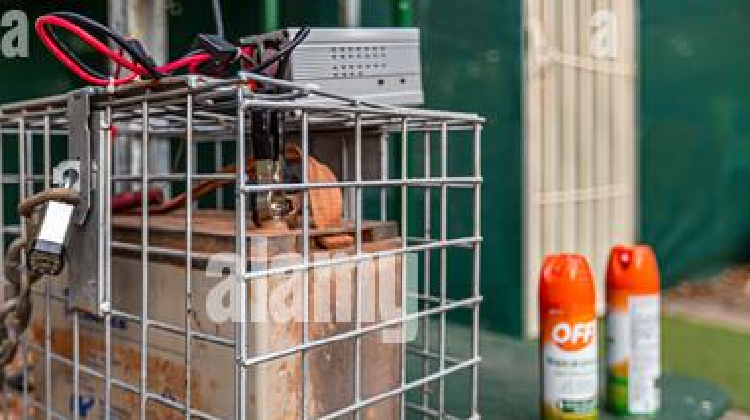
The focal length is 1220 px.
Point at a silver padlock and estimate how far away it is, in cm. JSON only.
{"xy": [55, 224], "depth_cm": 87.3}
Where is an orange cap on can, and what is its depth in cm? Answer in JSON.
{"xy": [566, 285], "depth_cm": 108.5}
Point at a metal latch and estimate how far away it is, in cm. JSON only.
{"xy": [87, 209], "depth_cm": 87.8}
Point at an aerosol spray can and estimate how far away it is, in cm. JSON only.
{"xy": [568, 352], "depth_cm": 109.8}
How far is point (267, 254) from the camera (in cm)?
85.7
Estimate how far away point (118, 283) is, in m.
0.96
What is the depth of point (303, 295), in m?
0.86
